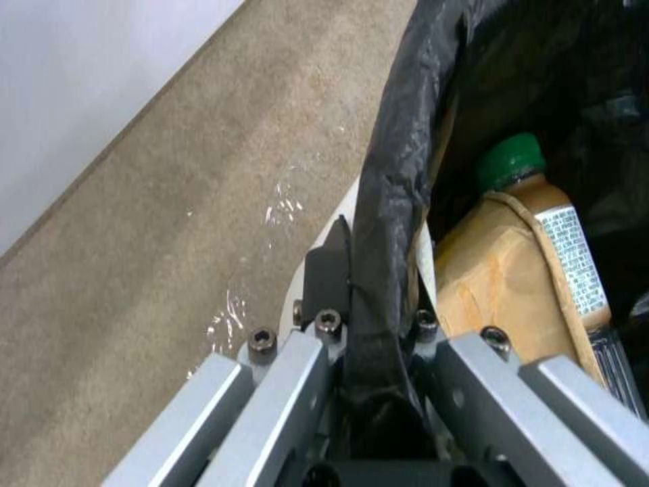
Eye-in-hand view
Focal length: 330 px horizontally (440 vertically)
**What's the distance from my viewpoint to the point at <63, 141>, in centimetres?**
about 36cm

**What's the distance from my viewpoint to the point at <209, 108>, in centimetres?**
about 50cm

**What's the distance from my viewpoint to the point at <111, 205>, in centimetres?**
about 42cm

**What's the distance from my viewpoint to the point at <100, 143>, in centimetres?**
about 42cm

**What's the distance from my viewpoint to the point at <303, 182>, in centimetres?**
about 51cm

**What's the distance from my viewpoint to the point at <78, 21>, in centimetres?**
about 30cm

